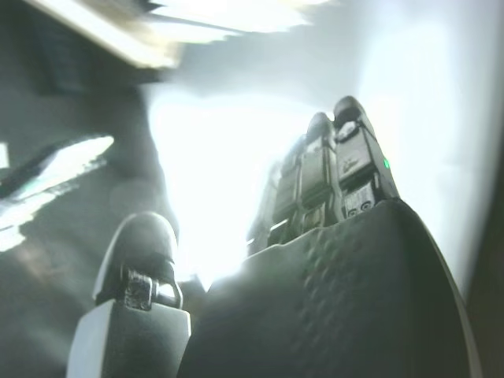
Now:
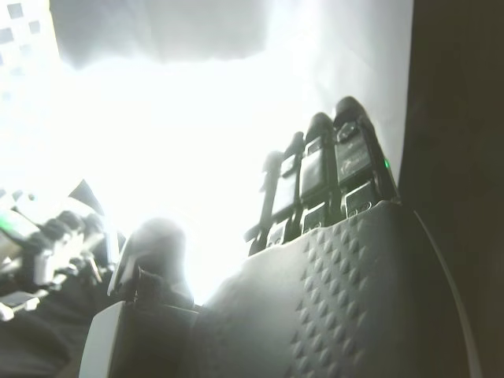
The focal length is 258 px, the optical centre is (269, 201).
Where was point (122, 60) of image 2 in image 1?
[240, 108]
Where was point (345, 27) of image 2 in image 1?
[441, 94]
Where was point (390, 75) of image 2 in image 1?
[480, 133]
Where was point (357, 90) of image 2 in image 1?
[448, 143]
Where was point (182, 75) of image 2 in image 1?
[287, 122]
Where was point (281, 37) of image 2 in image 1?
[381, 98]
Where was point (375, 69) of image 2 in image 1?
[466, 128]
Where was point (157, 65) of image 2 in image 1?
[268, 114]
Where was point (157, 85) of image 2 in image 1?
[264, 129]
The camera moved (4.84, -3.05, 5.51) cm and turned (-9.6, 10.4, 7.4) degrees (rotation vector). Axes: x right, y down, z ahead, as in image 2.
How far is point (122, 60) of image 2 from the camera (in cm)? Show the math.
Match in image 1: (240, 108)
Lens distortion: small
Without the rotation = (240, 108) rotated by (9.6, -10.4, -7.4) degrees = (170, 58)
Disparity in x = 170 - 122 = 48 px
Pixels from centre = 170 - 269 = -99 px
Depth = (focal length · move right - pixels from centre · move ahead) / disparity = (258 · 4.84 - (-99) · 5.51) / 48 = (1248.72 - (-545.49)) / 48 = 1794.21 / 48 = 37.4 cm
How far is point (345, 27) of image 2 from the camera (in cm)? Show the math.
Match in image 1: (441, 94)
Lens distortion: small
Without the rotation = (441, 94) rotated by (9.6, -10.4, -7.4) degrees = (375, 34)
Disparity in x = 375 - 345 = 30 px
Pixels from centre = 375 - 269 = 106 px
Depth = (focal length · move right - pixels from centre · move ahead) / disparity = (258 · 4.84 - 106 · 5.51) / 30 = (1248.72 - 584.06) / 30 = 664.66 / 30 = 22.2 cm
